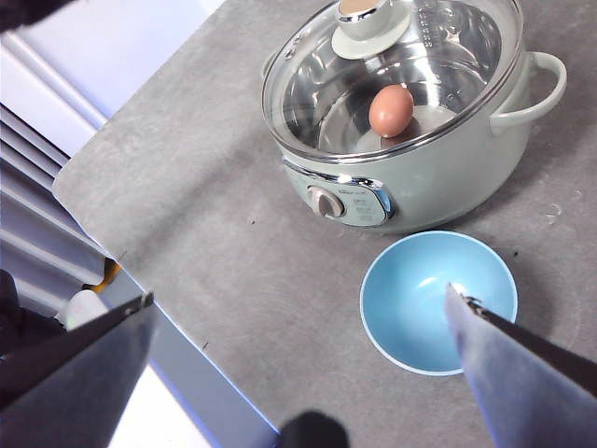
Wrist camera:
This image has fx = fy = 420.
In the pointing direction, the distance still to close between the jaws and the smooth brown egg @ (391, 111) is 31cm.
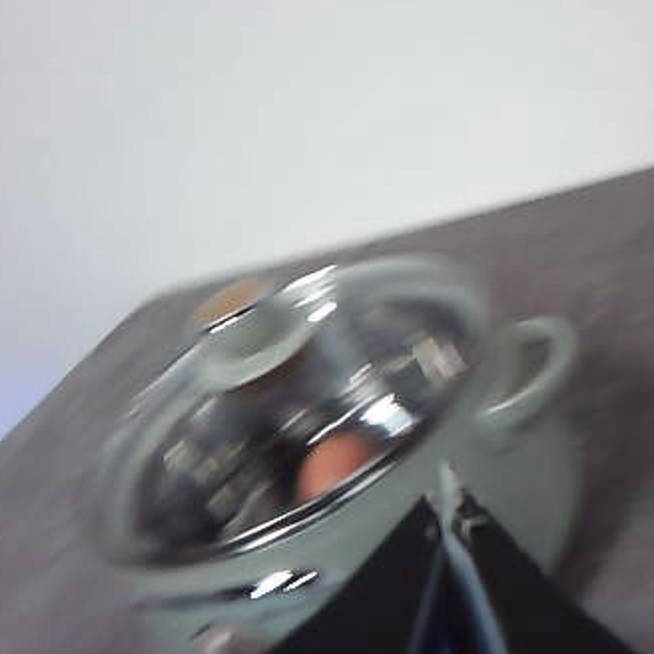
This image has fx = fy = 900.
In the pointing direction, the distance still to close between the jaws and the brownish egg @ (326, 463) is 32cm.
